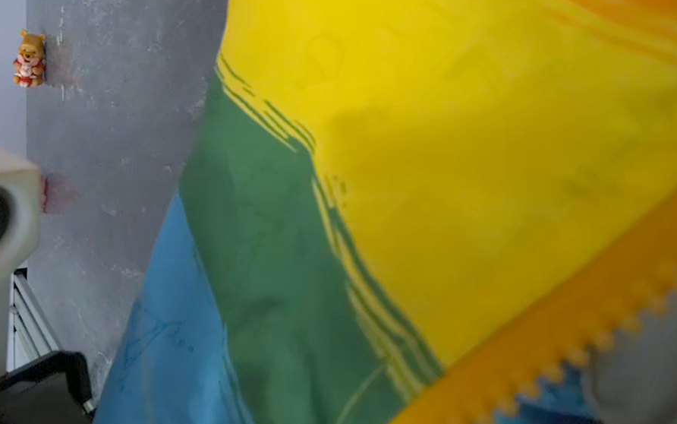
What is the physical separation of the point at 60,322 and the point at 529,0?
510 mm

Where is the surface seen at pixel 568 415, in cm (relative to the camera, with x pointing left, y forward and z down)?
(-4.6, 12.2, 4.0)

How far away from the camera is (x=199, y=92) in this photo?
0.239 m

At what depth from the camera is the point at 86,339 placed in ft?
1.334

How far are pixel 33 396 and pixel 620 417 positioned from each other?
5.79 inches

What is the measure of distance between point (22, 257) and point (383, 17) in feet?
0.379

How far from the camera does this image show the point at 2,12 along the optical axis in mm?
553

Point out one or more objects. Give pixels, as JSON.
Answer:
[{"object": "toothed orange-yellow zipper", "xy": [612, 320]}]

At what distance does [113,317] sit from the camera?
0.351 meters

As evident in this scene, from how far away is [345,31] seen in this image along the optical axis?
0.111 meters

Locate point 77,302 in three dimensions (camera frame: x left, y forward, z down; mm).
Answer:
(231, 421, 76)

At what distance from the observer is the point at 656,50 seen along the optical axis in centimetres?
7.5

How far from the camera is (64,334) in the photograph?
1.512ft

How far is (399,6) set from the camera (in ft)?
0.332
